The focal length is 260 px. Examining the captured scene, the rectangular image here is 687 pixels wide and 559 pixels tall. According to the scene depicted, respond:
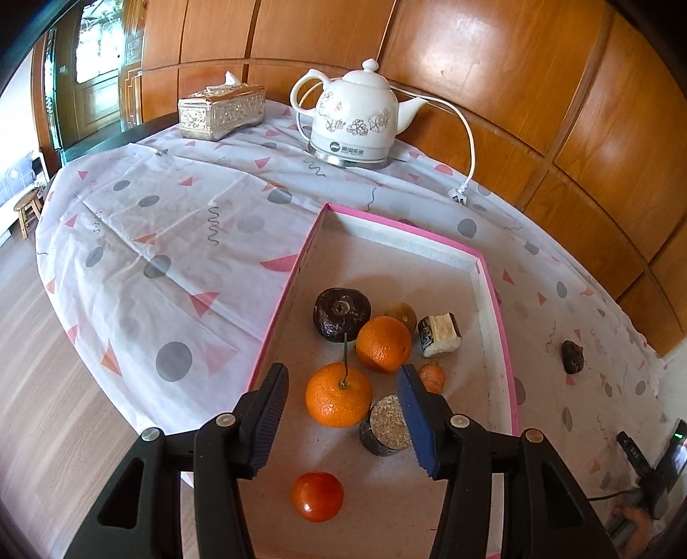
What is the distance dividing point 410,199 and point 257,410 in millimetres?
335

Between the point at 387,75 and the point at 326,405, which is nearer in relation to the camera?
the point at 326,405

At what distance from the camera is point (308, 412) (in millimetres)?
160

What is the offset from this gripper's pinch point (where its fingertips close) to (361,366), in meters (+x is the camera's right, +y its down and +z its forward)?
(0.015, 0.013, 0.058)

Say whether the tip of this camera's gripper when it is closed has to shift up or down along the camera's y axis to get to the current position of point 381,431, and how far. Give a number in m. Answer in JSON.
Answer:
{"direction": "down", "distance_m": 0.041}

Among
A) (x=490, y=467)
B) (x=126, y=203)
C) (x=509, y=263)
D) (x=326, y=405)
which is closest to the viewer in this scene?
(x=490, y=467)

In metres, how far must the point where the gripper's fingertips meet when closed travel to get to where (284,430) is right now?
0.062

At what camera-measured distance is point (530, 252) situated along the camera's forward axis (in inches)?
13.70

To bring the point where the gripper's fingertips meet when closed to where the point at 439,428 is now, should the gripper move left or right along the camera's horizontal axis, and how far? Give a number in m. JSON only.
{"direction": "right", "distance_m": 0.031}

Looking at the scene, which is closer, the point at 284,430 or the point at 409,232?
the point at 284,430

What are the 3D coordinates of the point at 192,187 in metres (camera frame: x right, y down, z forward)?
(-0.203, -0.153, 0.294)

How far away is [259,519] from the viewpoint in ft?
0.360

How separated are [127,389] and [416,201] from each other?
393 mm

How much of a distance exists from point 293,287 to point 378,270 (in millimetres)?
91

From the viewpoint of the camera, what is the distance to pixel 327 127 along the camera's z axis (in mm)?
362

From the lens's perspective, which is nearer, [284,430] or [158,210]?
[284,430]

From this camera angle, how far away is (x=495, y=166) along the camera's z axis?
409mm

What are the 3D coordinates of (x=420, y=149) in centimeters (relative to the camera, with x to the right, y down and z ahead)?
(16.3, -31.0, 46.6)

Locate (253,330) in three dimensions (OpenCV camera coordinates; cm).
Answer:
(-6.6, 2.3, 19.0)

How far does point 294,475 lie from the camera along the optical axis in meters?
0.133

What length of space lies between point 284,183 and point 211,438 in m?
0.329

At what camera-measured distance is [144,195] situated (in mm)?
270

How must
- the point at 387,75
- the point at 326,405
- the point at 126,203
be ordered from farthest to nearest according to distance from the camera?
the point at 387,75 → the point at 126,203 → the point at 326,405

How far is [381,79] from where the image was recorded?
1.044 feet

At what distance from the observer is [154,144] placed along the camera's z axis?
38.1 centimetres

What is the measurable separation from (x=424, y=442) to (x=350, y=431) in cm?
9.7

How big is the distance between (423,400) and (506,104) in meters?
0.534
